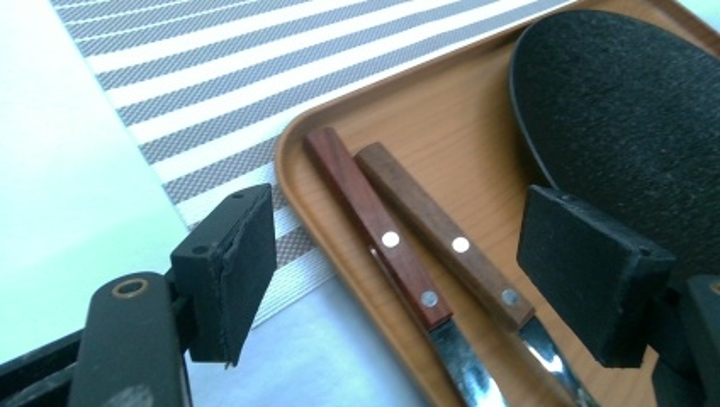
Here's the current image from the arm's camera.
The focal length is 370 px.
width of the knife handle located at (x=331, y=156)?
around 1.4 cm
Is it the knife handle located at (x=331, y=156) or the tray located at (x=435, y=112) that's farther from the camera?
the tray
